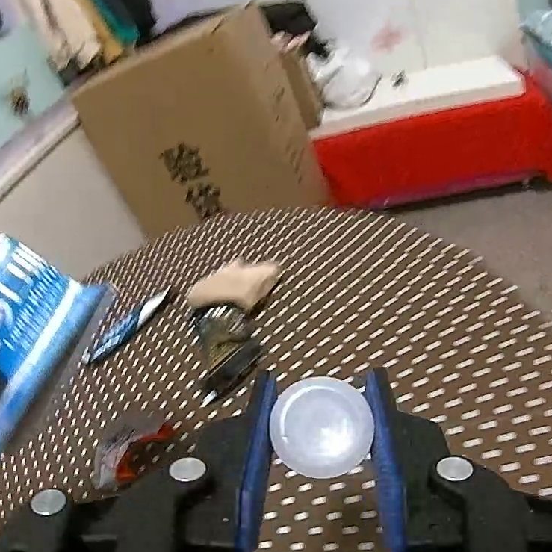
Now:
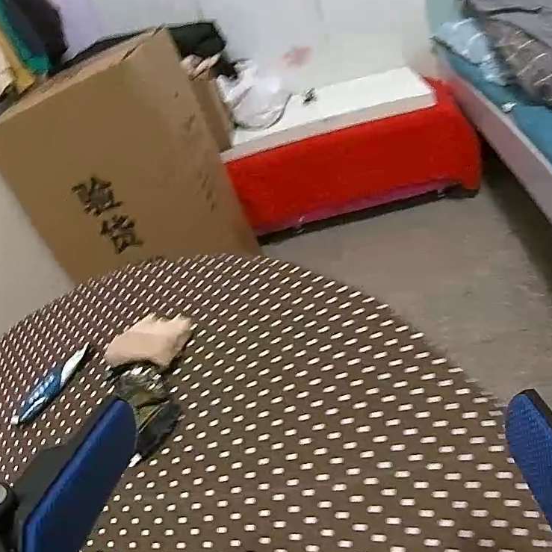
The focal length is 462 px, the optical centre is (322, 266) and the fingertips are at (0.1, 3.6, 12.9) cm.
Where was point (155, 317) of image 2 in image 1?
[243, 262]
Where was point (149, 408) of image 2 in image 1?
[227, 347]
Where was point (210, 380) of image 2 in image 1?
[295, 323]
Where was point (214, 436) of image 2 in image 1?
[295, 378]
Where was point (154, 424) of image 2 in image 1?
[232, 364]
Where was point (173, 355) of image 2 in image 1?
[258, 298]
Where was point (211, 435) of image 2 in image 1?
[292, 376]
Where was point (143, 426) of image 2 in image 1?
[220, 365]
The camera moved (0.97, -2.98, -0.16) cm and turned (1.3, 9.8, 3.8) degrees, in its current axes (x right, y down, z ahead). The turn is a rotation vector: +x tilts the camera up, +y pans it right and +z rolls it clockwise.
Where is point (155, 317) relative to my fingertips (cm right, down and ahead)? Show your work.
In image 1: (243, 262)
Lens distortion: too large to triangulate
Depth ≈ 35.3 cm
Right of the camera ≈ -13.4 cm
Down from the camera ≈ 4.2 cm
Offset = (right, down, depth) - fingertips = (-13.4, 4.2, 35.3) - (0.1, 3.6, 12.9) = (-13.5, 0.6, 22.4) cm
Would closing now pinch that exact spot? no
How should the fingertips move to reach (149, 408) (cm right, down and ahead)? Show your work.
In image 1: (227, 347)
Lens distortion: too large to triangulate
Depth ≈ 27.6 cm
Right of the camera ≈ -11.3 cm
Down from the camera ≈ 9.3 cm
Offset = (right, down, depth) - fingertips = (-11.3, 9.3, 27.6) - (0.1, 3.6, 12.9) = (-11.4, 5.7, 14.7) cm
Would closing now pinch that exact spot? no
